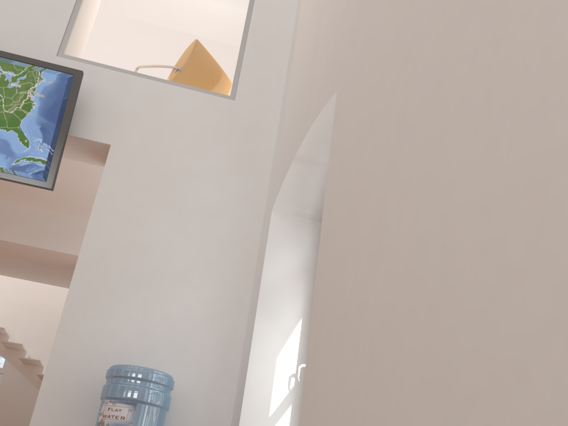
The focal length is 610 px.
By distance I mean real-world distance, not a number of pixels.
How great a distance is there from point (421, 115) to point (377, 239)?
1.20ft

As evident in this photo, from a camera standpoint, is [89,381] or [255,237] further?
[255,237]

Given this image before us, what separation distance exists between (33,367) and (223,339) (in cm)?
609

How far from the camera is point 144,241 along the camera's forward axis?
12.9ft

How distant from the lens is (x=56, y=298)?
9.85m

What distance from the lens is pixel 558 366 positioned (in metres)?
0.85

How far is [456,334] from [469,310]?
0.20 ft

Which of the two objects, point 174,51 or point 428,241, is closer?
point 428,241

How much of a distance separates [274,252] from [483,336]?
2747 millimetres

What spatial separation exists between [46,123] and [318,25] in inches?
72.3

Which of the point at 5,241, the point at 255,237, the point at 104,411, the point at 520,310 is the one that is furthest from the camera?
the point at 5,241

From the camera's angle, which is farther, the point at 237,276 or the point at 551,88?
the point at 237,276

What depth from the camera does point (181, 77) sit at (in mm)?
4532

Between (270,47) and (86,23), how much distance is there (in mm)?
1396

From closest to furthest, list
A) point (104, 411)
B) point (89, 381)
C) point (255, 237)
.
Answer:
point (104, 411), point (89, 381), point (255, 237)

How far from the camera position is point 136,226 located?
13.0ft

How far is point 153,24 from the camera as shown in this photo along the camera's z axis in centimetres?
466

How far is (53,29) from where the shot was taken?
4.41m

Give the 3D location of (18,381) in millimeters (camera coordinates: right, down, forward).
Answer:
(-4085, 2589, 9205)

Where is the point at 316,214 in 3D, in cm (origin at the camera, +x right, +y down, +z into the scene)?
(21, 1, 390)

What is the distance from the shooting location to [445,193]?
135 cm

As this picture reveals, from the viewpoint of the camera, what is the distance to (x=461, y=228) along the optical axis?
1242mm

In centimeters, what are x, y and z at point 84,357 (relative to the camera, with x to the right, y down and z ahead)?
(-117, 85, 354)
